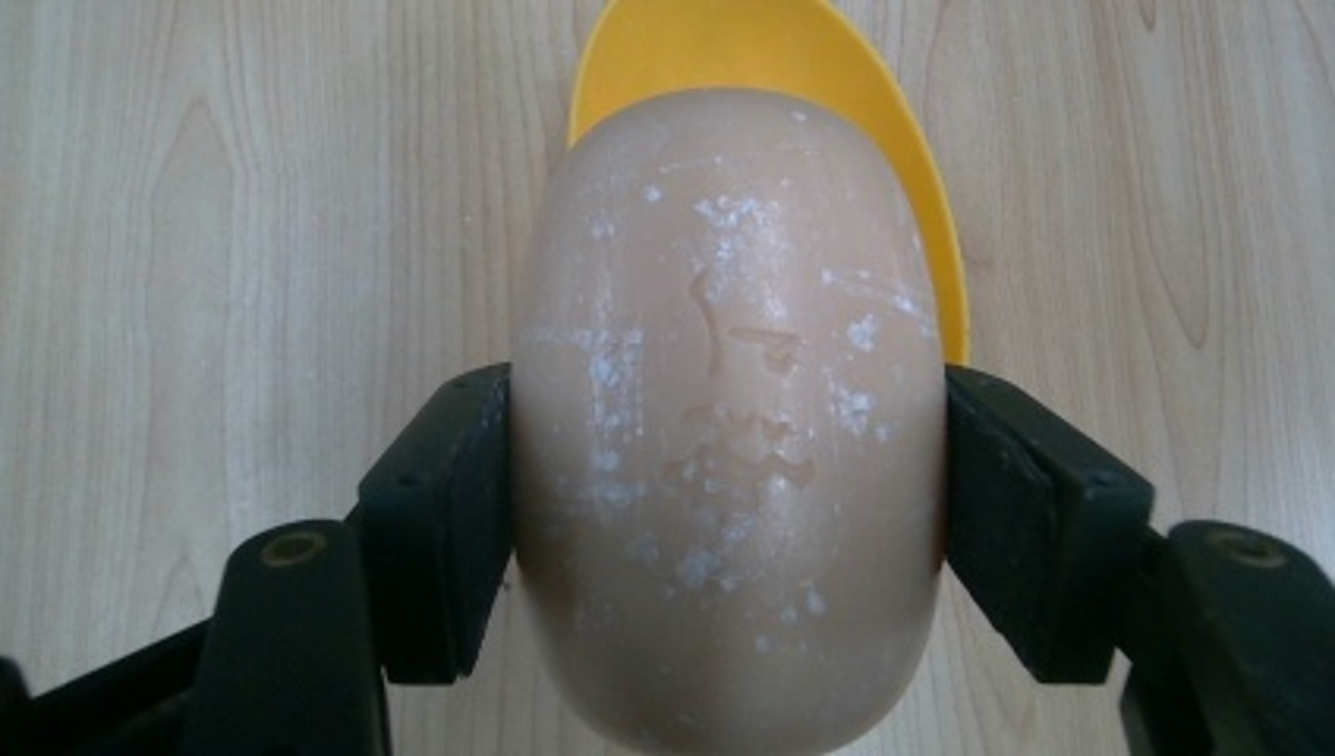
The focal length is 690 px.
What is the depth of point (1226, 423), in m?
0.194
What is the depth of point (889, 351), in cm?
8.0
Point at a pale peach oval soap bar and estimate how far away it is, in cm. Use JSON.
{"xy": [728, 385], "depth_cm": 7.5}
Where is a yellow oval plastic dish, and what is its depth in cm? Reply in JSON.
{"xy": [747, 39], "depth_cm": 15.4}
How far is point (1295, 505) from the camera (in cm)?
19.2
